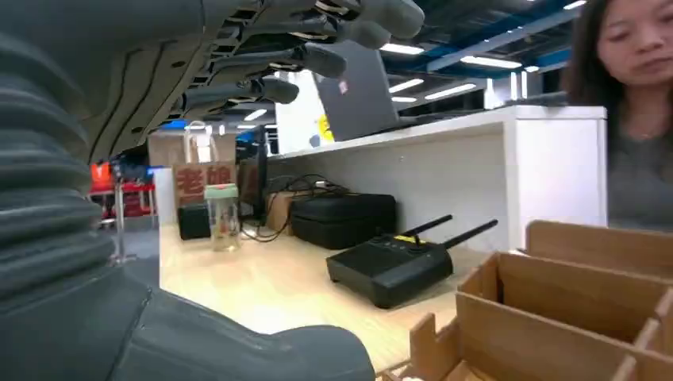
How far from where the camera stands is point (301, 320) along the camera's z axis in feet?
1.401

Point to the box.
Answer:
[547, 305]
